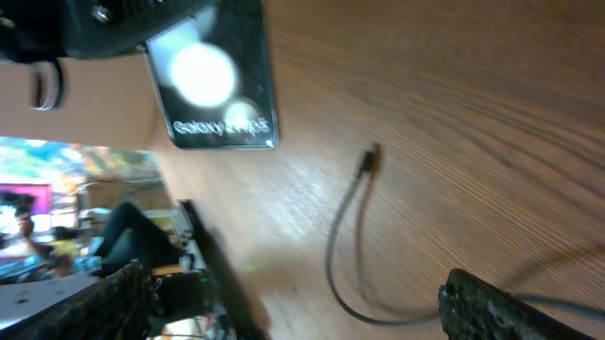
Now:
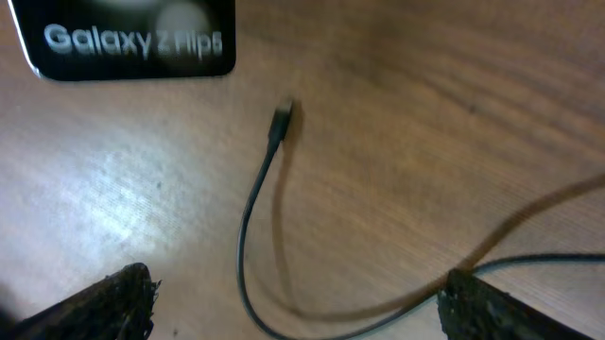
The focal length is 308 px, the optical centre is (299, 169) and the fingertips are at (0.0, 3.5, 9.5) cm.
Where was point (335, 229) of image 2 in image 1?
[395, 241]
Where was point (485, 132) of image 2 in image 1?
[517, 183]
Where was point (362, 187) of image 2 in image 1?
[416, 213]
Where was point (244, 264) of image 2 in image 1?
[335, 254]
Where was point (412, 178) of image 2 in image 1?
[453, 212]
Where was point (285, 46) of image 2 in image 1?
[376, 106]
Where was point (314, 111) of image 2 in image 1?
[391, 154]
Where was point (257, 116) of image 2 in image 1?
[356, 154]
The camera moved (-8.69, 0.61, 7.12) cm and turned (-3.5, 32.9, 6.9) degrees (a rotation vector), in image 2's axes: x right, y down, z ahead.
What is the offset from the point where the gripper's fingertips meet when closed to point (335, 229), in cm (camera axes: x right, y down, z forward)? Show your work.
Match in image 1: (395, 241)
Lens distortion: small
Corrected for the turn = (395, 241) rotated by (3.5, -32.9, -6.9) degrees = (220, 219)
Shift in x = 220 - 335 = -115 px
Pixels from centre = 220 - 299 = -79 px
Depth = (focal length · move right - pixels from centre · move ahead) / shift = (308 · (-8.69) - (-79) · 7.12) / (-115) = (-2676.52 - (-562.48)) / (-115) = -2114.04 / (-115) = 18.4 cm
Right of the camera = (x - centre x) · depth / focal length = (335 - 299) · 18.4 / 308 = 2.2 cm
Down from the camera = (y - centre y) · depth / focal length = (229 - 169) · 18.4 / 308 = 3.6 cm
From the fingertips = (right, down, depth) - fingertips = (2.2, 3.6, 18.4) - (0.0, 3.5, 9.5) = (2.2, 0.1, 8.9) cm
Between the fingers? no
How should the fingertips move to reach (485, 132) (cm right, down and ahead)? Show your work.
Match in image 1: (517, 183)
Lens distortion: small
Corrected for the turn = (517, 183) rotated by (3.5, -32.9, -6.9) degrees = (311, 151)
Shift in x = 311 - 485 = -174 px
Pixels from centre = 311 - 299 = 12 px
Depth = (focal length · move right - pixels from centre · move ahead) / shift = (308 · (-8.69) - 12 · 7.12) / (-174) = (-2676.52 - 85.44) / (-174) = -2761.96 / (-174) = 15.9 cm
Right of the camera = (x - centre x) · depth / focal length = (485 - 299) · 15.9 / 308 = 9.6 cm
Down from the camera = (y - centre y) · depth / focal length = (132 - 169) · 15.9 / 308 = -1.9 cm
From the fingertips = (right, down, depth) - fingertips = (9.6, -1.9, 15.9) - (0.0, 3.5, 9.5) = (9.6, -5.4, 6.4) cm
Between the fingers? no
